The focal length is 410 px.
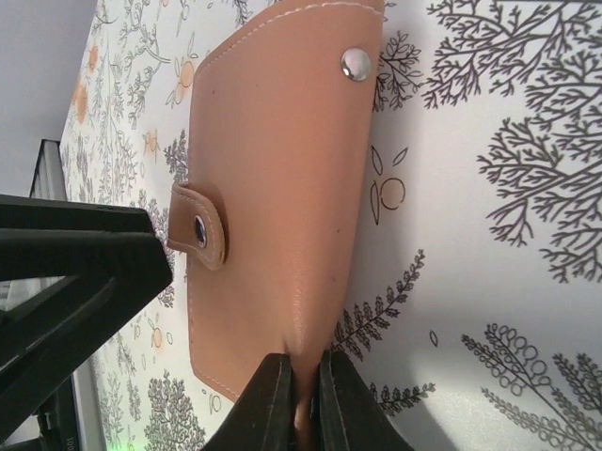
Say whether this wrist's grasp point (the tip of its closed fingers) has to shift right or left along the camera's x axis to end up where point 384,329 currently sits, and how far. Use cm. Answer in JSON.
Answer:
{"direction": "right", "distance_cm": 1.7}

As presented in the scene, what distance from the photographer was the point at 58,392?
288mm

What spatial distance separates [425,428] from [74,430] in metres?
0.287

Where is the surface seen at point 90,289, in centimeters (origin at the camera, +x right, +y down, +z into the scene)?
(-7.2, 2.2, 13.7)

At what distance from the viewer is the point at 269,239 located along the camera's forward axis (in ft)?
0.313

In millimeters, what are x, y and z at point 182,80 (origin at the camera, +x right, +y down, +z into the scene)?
(-53, -65, 181)

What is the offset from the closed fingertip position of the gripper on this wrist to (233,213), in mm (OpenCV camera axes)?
(-20, -38, 14)

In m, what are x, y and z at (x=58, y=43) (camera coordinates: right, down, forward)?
(-0.204, -0.153, 0.339)

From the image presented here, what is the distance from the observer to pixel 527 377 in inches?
2.78

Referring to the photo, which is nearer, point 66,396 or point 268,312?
point 268,312

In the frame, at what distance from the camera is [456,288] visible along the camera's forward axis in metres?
0.081

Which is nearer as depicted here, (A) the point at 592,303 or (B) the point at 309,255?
(A) the point at 592,303

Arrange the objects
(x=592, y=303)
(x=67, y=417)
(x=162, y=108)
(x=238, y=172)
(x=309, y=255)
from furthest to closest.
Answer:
(x=67, y=417)
(x=162, y=108)
(x=238, y=172)
(x=309, y=255)
(x=592, y=303)

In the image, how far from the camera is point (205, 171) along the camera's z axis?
12.4 centimetres

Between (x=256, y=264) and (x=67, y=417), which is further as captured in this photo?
(x=67, y=417)

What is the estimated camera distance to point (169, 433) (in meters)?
0.177

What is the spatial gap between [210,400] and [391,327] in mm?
92

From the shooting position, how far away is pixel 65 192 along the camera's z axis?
381 millimetres

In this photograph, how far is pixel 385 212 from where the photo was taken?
95 millimetres

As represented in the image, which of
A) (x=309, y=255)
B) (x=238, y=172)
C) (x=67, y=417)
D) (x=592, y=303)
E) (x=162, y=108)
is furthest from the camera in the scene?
(x=67, y=417)

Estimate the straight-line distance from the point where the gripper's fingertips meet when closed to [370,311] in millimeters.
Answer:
20

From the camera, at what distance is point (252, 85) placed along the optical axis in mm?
99

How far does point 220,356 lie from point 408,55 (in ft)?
0.332

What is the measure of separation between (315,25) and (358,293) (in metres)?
0.062

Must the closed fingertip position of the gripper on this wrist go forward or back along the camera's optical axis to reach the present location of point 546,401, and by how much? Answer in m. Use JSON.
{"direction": "back", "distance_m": 0.027}

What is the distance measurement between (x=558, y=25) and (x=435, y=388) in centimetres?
7.2

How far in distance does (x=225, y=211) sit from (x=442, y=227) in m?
0.059
